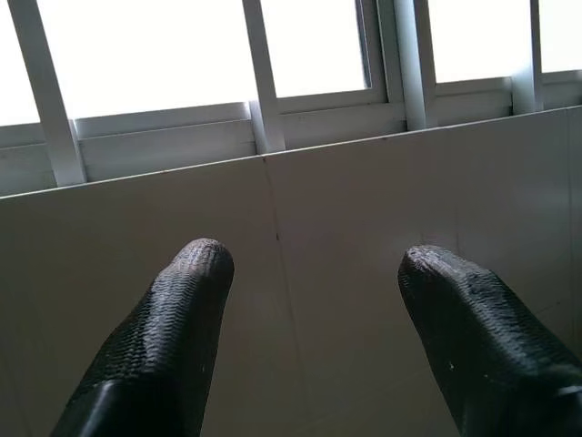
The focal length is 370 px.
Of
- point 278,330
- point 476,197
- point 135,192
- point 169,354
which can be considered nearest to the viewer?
point 169,354

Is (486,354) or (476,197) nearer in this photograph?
(486,354)

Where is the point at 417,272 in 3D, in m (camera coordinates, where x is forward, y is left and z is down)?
(0.091, -0.030, 0.013)

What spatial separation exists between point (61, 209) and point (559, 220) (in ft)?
1.74

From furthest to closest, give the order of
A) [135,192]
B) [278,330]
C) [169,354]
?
[278,330], [135,192], [169,354]

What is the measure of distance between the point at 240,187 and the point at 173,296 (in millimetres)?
218

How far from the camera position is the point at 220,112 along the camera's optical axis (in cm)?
36.2

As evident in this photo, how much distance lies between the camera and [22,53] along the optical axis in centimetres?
27.2

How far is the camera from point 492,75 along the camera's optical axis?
1.693ft

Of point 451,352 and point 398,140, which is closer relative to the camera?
point 451,352

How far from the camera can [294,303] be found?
1.038ft

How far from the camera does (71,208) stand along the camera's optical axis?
0.793ft

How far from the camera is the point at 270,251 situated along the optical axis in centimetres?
30.2

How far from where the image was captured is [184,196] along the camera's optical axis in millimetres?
269

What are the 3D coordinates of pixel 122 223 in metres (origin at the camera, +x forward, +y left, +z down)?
(0.254, 0.117, 0.004)

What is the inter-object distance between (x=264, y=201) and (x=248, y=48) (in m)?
0.15

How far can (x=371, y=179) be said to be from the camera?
13.17 inches

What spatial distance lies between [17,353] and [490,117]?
0.57 meters

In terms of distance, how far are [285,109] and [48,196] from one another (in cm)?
23.5

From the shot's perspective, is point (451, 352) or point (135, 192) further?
point (135, 192)

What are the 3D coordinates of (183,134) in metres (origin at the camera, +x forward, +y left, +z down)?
(0.349, 0.104, -0.079)

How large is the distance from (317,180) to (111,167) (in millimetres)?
181

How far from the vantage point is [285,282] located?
31.0 cm
